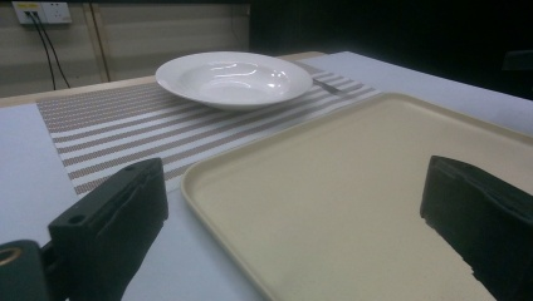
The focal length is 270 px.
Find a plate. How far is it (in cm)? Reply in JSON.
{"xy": [231, 80], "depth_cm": 43.2}
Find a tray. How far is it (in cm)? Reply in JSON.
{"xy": [304, 200], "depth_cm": 22.5}
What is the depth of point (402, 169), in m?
0.271
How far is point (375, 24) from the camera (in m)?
0.980
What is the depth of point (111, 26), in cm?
129.0
